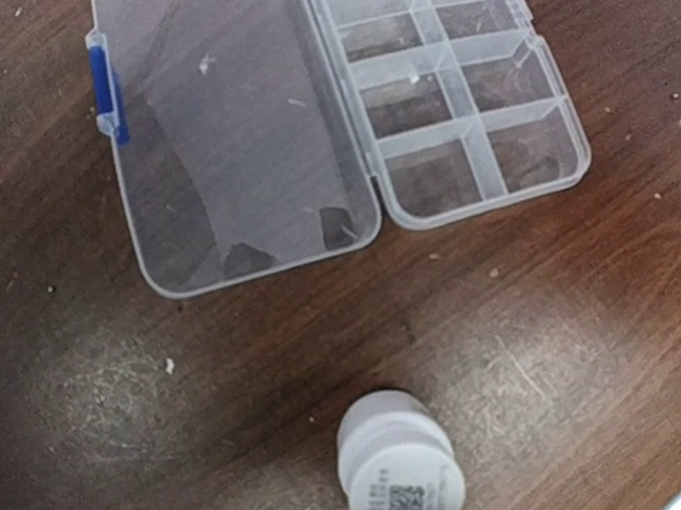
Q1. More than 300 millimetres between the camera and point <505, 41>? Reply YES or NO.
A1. NO

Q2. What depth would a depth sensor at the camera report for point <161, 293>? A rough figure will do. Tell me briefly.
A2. About 145 millimetres.

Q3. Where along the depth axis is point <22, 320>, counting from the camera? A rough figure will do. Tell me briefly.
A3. Depth: 144 millimetres.

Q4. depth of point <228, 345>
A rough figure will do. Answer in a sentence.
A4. The depth is 143 millimetres.

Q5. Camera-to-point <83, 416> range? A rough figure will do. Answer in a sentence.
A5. Its depth is about 141 millimetres.

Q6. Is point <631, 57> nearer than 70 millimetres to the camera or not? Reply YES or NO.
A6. NO

